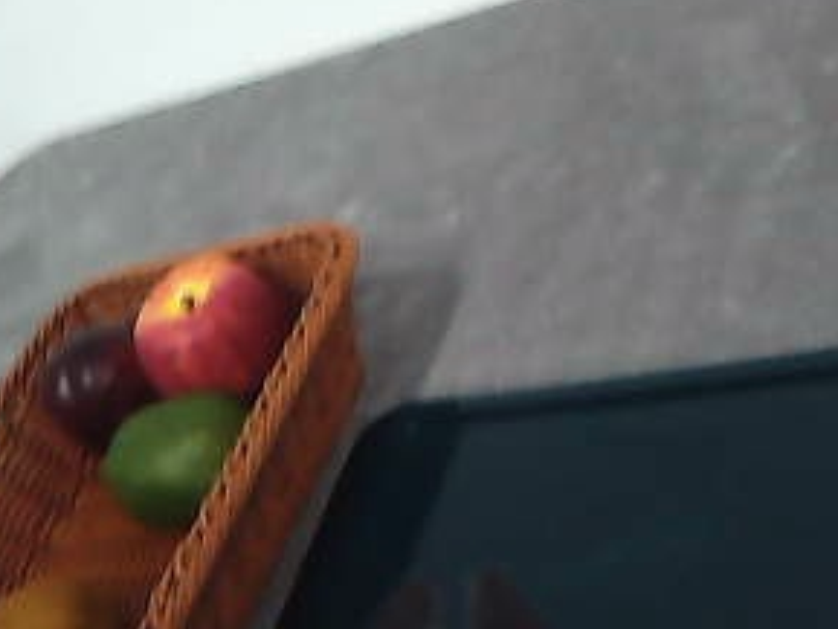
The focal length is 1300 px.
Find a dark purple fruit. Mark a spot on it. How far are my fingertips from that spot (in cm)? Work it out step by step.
Where the fingertips would meet: at (457, 617), depth: about 12.3 cm
Dark purple fruit: at (97, 386), depth: about 59.3 cm
Ahead = object depth - fingertip depth = 59.3 - 12.3 = 47.0 cm
Right of the fingertips: about -16.0 cm
Down from the fingertips: about 0.8 cm
Total distance = sqrt(ahead^2 + right^2 + down^2) = sqrt(47.0^2 + (-16.0)^2 + 0.8^2) = 49.7 cm
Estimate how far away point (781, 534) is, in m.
0.423
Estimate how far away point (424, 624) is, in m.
0.110
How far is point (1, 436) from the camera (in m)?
0.613
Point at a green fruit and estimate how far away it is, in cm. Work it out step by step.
Pixel: (169, 450)
Edge pixels: (135, 514), (197, 396)
Apparent span = sqrt((197 - 135)^2 + (514 - 396)^2) = 133 px
True span: about 5.5 cm
Distance = focal length * true span / apparent span = 1300 * 5.5 / 133 = 53.8 cm
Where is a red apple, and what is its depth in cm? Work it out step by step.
Pixel: (213, 323)
Edge pixels: (179, 392), (242, 265)
Apparent span = sqrt((242 - 179)^2 + (392 - 265)^2) = 142 px
True span: about 6.2 cm
Distance = focal length * true span / apparent span = 1300 * 6.2 / 142 = 56.8 cm
